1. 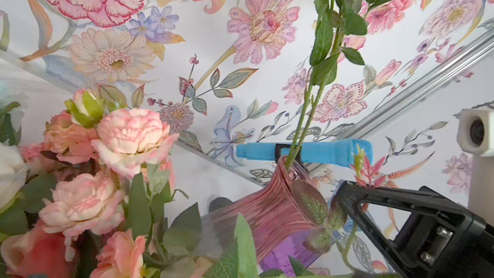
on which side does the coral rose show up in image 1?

left

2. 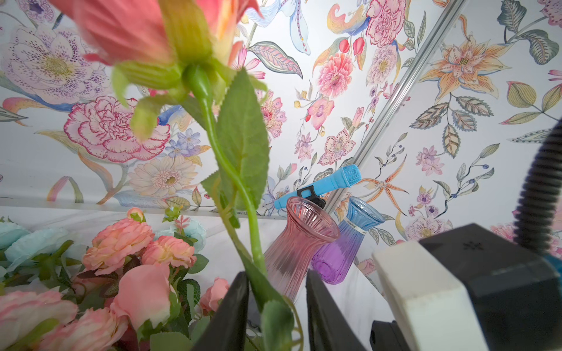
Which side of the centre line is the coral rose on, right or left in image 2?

left

